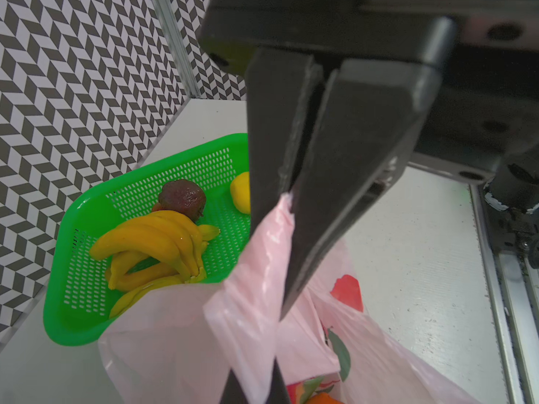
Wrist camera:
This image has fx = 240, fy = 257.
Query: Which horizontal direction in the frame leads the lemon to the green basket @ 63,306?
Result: left
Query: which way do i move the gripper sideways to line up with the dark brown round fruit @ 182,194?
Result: left
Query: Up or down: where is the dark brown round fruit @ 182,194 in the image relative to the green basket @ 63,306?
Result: up
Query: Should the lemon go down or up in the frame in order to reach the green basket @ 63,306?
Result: down
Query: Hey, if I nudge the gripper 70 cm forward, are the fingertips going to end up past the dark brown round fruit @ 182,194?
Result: yes
